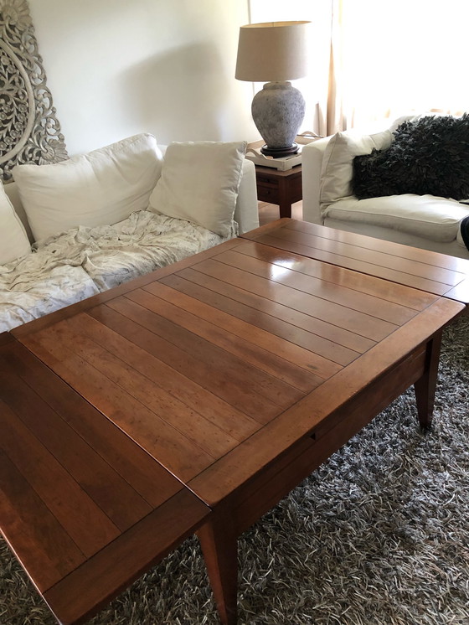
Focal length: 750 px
1. Is it the table leg at (428, 382) or the wooden side table at (279, 187) that's closer to the camera?
table leg
2. depth from camera for the table lamp at (275, 70)
Report lengths in m. Leave out the unit.
3.72
3. Grasp planning: width of the ceramic lamp base at (278, 117)? Report lengths in m. Leave out the unit.
0.27
4. hmm, the ceramic lamp base at (278, 117) or the white pillow at (90, 186), which one is actually larger
white pillow
